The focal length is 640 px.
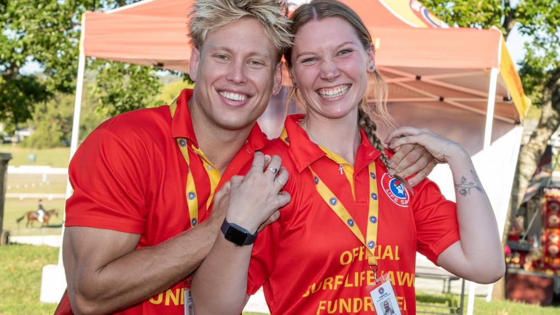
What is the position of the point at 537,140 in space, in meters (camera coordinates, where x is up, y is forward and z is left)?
(0.28, 10.64, -4.29)

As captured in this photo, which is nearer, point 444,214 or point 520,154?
point 444,214

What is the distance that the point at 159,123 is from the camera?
210 cm

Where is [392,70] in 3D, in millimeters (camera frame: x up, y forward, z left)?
(992, 7287, -1282)

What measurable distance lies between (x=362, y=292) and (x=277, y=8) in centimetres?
95

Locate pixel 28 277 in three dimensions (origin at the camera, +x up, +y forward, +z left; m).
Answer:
(-1.48, 7.85, 3.10)

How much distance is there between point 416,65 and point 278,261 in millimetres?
4296

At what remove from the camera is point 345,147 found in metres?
2.24

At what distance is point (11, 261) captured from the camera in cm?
888

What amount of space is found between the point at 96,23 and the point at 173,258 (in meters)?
4.87

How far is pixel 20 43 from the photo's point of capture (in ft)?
32.7

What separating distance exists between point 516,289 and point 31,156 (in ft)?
158

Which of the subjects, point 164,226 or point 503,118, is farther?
point 503,118

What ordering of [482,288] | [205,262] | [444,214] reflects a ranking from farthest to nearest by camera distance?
1. [482,288]
2. [444,214]
3. [205,262]

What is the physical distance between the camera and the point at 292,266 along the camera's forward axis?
6.38ft

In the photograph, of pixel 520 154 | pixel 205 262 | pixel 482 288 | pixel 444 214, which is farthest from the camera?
pixel 520 154

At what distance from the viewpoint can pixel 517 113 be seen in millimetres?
8370

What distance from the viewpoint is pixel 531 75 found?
38.6 feet

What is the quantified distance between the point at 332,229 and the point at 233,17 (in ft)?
2.46

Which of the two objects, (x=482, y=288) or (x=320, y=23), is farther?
(x=482, y=288)

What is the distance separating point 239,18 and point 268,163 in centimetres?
51

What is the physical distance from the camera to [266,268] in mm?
1939

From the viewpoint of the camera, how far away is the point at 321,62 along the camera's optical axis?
218 centimetres
